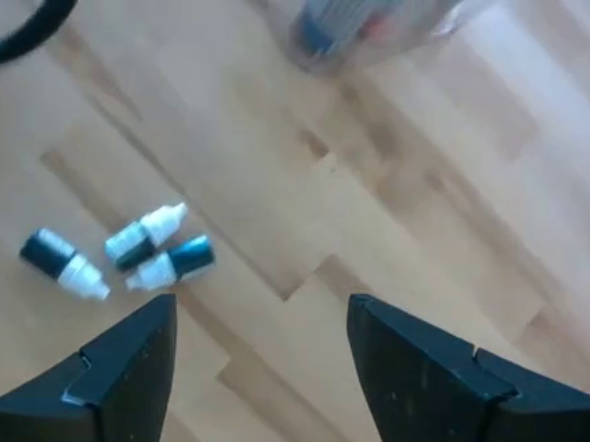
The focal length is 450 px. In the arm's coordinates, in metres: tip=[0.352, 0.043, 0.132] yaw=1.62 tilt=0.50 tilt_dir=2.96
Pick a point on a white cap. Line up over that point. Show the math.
White cap: at (161, 222)
Spot straight below the gripper: (218, 310)
Error right in the picture ≈ -0.033 m
Error up in the picture ≈ 0.048 m
Picture right, in the arm's axes = (cos(yaw), sin(yaw)) = (cos(1.62), sin(1.62)) = (-0.049, 0.999)
Picture up, in the arm's axes = (-sin(yaw), cos(yaw)) = (-0.999, -0.049)
Move = error right · picture right + error up · picture up = -0.033 · (-0.049, 0.999) + 0.048 · (-0.999, -0.049) = (-0.046, -0.035) m
Target = tip + move = (0.352, 0.043) + (-0.046, -0.035) = (0.306, 0.008) m
Distance to move = √((-0.046)² + (-0.035)²) = 0.058 m
Lined up before moving (within 0.02 m)? 0.058 ≥ 0.02, so no
